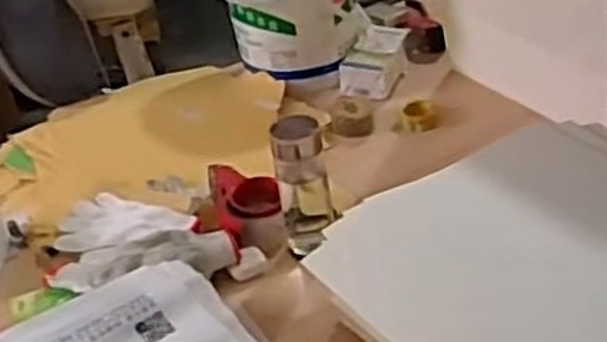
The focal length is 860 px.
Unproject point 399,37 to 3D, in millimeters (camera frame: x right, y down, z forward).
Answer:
(168, -233, 1476)

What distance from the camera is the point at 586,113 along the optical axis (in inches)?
49.47

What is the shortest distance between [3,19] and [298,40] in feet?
1.679

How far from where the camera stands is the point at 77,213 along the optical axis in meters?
1.195

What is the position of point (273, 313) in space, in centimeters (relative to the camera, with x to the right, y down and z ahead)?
(-3.6, 17.4, 106.6)

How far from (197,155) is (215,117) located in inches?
3.47

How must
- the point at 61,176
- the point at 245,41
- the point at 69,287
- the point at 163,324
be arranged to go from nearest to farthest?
the point at 163,324 → the point at 69,287 → the point at 61,176 → the point at 245,41

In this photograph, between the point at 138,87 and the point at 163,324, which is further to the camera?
the point at 138,87

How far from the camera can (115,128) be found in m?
1.359

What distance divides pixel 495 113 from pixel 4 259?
0.739 metres

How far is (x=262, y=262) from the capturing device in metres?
1.100

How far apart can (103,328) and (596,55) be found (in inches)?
29.79

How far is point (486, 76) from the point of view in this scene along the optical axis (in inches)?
56.39

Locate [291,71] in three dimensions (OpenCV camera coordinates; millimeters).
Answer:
(-20, -168, 1439)

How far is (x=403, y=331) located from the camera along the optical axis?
2.701 feet

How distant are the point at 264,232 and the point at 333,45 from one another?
433mm

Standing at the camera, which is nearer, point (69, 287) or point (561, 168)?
point (561, 168)

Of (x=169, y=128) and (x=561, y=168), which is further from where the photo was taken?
(x=169, y=128)

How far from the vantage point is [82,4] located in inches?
58.61

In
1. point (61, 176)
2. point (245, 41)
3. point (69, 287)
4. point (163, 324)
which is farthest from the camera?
point (245, 41)

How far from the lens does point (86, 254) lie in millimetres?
1135

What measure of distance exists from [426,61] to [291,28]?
0.271 metres

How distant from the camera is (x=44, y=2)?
1501mm
